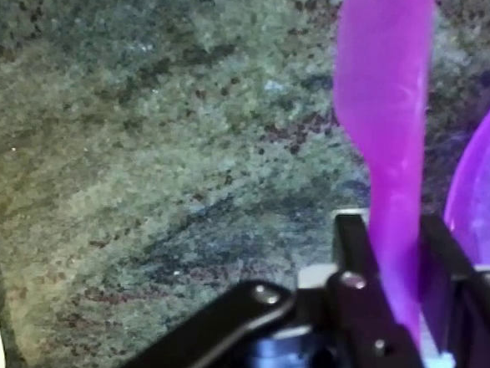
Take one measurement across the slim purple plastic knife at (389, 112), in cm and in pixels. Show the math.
Real span: about 2.4 cm
Edges: (335, 108), (424, 115)
Span in the image = sqrt((424 - 335)^2 + (115 - 108)^2) = 89 px
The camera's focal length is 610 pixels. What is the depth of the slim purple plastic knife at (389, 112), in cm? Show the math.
Distance from the camera = focal length * real span / span in the image = 610 * 2.4 / 89 = 16.4 cm
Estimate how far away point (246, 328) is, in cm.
10.9
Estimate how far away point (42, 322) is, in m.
0.326
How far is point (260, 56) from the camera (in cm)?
27.1
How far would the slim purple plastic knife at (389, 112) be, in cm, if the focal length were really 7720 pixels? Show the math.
Distance from the camera = focal length * real span / span in the image = 7720 * 2.4 / 89 = 208.2 cm
